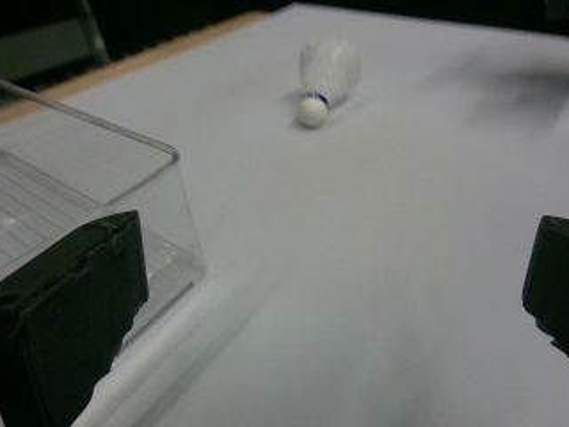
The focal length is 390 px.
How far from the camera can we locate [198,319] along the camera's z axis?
7.87 inches

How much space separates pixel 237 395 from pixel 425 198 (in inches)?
6.92

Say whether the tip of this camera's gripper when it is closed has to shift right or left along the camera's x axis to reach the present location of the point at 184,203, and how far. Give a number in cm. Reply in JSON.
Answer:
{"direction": "left", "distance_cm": 6.1}

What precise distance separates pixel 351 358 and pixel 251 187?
14.6 cm

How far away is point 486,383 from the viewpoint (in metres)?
0.166

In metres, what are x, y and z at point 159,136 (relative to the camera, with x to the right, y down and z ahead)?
(-0.111, -0.069, 0.347)

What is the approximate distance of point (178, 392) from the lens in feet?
0.564

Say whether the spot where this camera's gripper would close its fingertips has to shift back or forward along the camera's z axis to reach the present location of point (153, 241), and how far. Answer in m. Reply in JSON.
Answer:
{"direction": "forward", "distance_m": 0.064}

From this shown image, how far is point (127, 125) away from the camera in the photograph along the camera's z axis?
0.365 m

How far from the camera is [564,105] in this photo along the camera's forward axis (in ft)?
1.153

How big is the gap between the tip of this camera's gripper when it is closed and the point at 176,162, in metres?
0.088

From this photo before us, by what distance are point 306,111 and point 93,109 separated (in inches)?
8.69

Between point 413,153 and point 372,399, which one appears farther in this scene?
point 413,153

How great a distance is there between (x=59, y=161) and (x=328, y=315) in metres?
0.211

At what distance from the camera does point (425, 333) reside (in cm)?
18.6

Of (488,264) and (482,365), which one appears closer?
(482,365)

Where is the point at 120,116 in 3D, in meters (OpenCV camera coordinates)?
(-0.160, -0.094, 0.380)

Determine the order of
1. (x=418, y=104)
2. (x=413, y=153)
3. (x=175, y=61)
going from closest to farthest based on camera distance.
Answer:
1. (x=413, y=153)
2. (x=418, y=104)
3. (x=175, y=61)

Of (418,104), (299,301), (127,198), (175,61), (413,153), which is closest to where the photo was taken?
(127,198)

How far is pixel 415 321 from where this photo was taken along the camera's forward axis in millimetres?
192

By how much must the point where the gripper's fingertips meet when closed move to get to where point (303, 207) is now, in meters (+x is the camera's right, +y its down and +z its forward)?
(-0.001, -0.012, 0.149)

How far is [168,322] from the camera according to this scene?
7.86 inches

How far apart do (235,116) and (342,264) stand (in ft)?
0.672

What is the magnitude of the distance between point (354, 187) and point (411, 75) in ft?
0.712

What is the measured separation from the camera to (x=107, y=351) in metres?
0.075

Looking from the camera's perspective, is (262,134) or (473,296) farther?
(262,134)

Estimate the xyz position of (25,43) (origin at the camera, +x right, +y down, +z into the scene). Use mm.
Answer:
(-976, -642, 1485)
